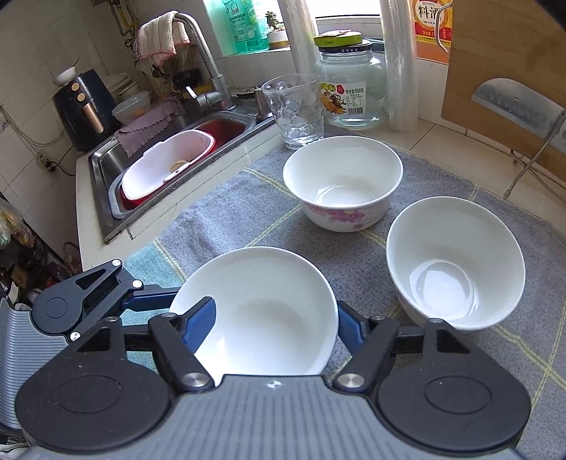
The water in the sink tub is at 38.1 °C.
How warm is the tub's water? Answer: 38.1 °C.
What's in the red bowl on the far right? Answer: That bowl is white, and it's empty.
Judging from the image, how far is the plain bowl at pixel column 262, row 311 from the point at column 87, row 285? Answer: The plain bowl at pixel column 262, row 311 and the point at column 87, row 285 are 13.4 cm apart.
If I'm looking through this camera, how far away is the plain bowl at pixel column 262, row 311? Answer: Relative to the camera, the plain bowl at pixel column 262, row 311 sits at a depth of 16.5 cm.
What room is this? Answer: A kitchen.
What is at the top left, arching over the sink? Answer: It is a metal faucet with a cloth hanging on it.
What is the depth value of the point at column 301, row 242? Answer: The camera depth at the point at column 301, row 242 is 25.1 cm.
